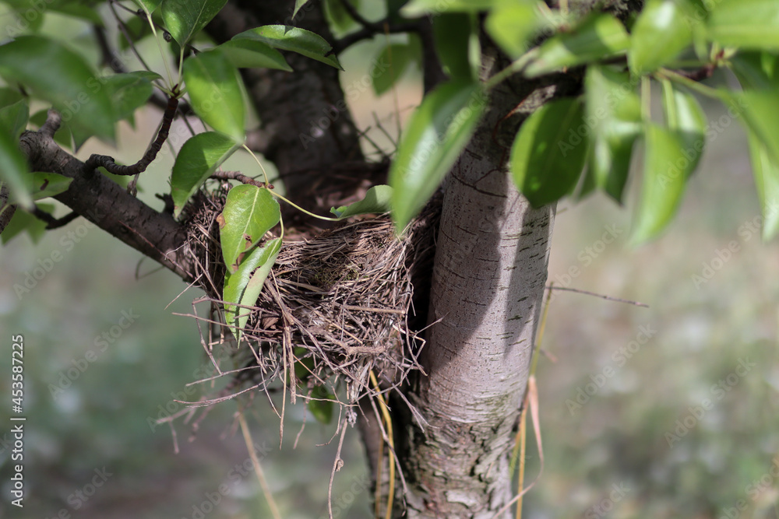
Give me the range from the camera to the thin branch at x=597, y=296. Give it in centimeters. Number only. 35.1
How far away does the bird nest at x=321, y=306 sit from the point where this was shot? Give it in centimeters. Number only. 33.0
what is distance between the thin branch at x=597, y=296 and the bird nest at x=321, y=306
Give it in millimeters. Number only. 142
